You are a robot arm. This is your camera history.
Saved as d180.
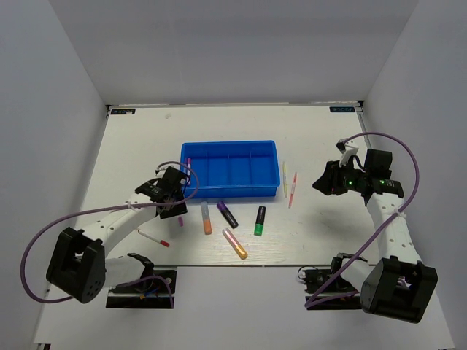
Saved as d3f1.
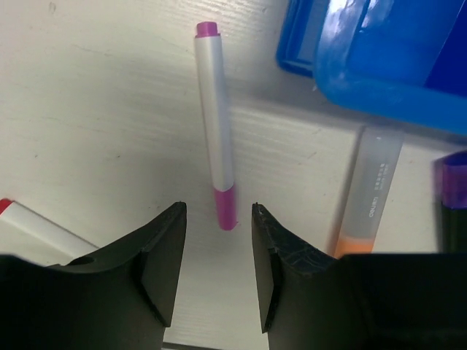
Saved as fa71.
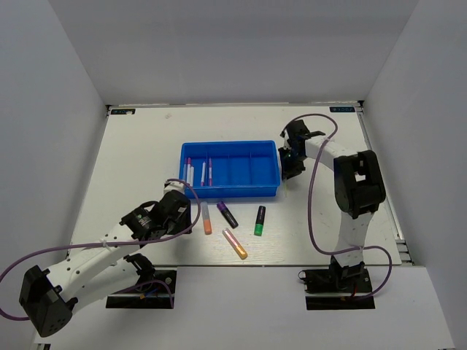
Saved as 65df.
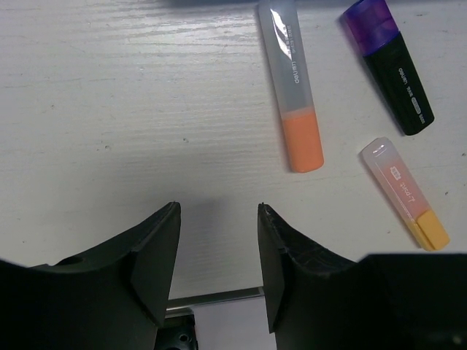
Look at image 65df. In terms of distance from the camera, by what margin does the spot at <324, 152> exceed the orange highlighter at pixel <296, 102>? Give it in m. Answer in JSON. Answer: {"answer_m": 0.029}
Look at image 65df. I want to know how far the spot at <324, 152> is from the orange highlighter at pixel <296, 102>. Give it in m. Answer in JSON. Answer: {"answer_m": 0.052}
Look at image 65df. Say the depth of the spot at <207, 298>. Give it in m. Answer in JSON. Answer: {"answer_m": 0.246}
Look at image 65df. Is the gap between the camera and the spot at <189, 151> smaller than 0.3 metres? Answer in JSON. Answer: {"answer": true}
